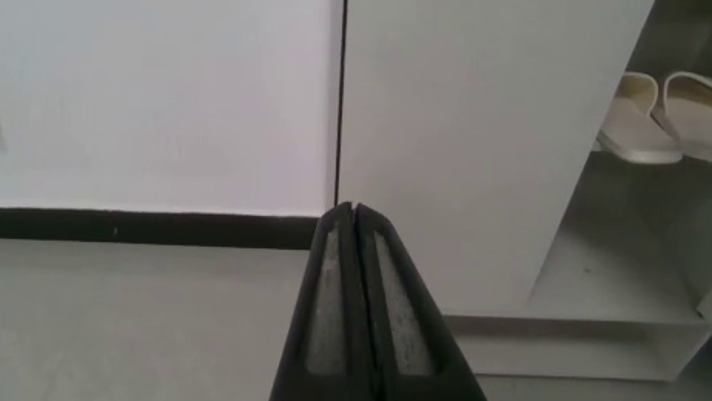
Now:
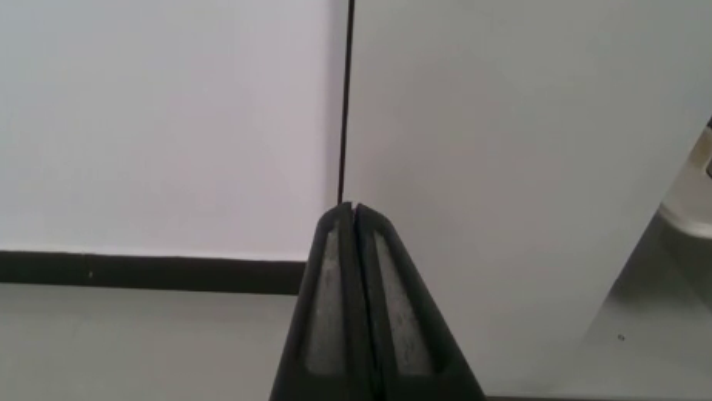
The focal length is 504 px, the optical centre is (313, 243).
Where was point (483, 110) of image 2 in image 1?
[452, 47]
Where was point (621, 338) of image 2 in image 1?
[587, 271]
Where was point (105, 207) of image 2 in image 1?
[131, 166]
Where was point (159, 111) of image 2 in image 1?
[182, 76]
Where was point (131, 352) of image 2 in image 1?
[155, 295]
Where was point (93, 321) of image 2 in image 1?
[119, 270]
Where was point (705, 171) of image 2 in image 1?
[648, 115]
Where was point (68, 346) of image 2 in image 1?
[98, 291]
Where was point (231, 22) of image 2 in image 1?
out of view
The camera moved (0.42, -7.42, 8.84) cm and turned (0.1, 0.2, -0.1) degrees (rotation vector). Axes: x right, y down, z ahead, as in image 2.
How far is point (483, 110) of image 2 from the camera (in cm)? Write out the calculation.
In image 1: (452, 47)
Lens distortion: small
Corrected for the turn = (452, 47) rotated by (-0.1, -0.2, 0.1) degrees = (450, 48)
Shift in y = 48 - 110 = -62 px
Pixels from centre = 48 - 243 = -195 px
Depth = (focal length * move down - pixels from centre * move ahead) / shift = (504 * (-7.42) - (-195) * 8.84) / (-62) = (-3739.68 - (-1723.8)) / (-62) = -2015.88 / (-62) = 32.5 cm
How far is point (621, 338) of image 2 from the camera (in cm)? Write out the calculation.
In image 1: (587, 271)
Lens distortion: small
Corrected for the turn = (587, 271) rotated by (-0.1, -0.2, 0.1) degrees = (585, 272)
Shift in y = 272 - 338 = -66 px
Pixels from centre = 272 - 243 = 29 px
Depth = (focal length * move down - pixels from centre * move ahead) / shift = (504 * (-7.42) - 29 * 8.84) / (-66) = (-3739.68 - 256.36) / (-66) = -3996.04 / (-66) = 60.5 cm
